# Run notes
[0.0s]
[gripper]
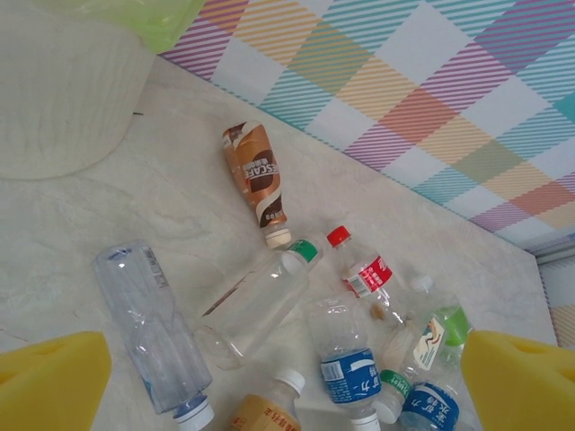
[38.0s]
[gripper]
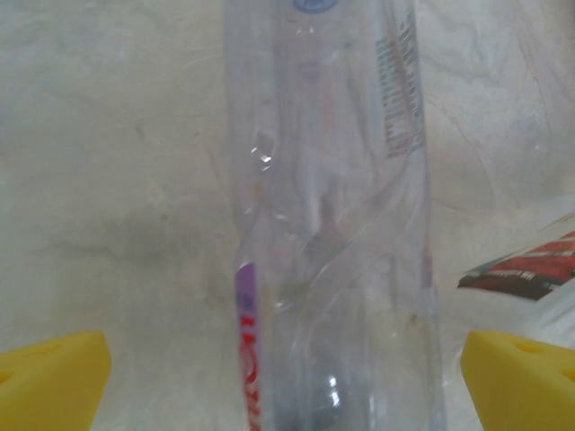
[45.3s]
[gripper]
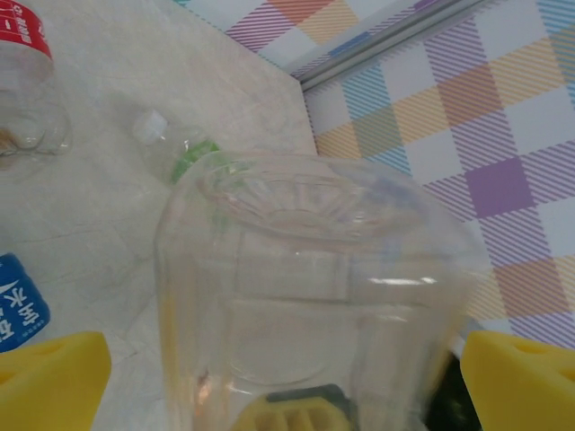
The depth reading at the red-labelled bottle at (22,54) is 22.7 centimeters.
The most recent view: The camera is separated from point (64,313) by 26.2 centimeters.
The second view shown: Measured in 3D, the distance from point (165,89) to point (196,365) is 9.2 centimeters.
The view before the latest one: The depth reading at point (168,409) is 11.2 centimeters.
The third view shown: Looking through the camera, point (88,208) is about 29.9 centimeters away.
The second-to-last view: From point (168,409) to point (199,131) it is 9.2 centimeters.
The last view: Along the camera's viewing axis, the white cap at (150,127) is 32.8 centimeters out.
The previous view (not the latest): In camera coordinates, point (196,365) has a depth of 11.6 centimeters.
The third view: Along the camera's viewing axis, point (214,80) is 50.2 centimeters out.
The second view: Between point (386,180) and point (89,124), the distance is 11.0 centimeters.
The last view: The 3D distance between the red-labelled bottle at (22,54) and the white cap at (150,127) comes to 11.3 centimeters.
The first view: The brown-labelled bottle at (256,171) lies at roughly 44.2 centimeters from the camera.
